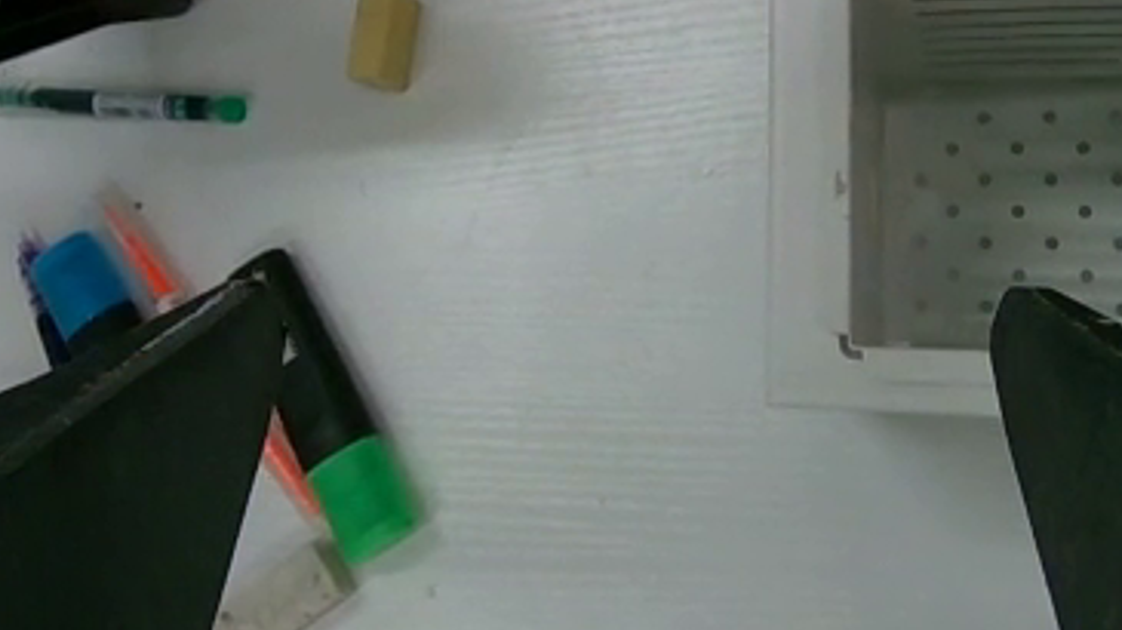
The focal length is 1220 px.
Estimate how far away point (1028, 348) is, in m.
0.14
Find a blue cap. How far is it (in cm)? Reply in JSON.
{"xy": [75, 275], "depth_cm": 41.6}
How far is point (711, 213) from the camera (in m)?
0.38
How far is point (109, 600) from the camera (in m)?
0.10
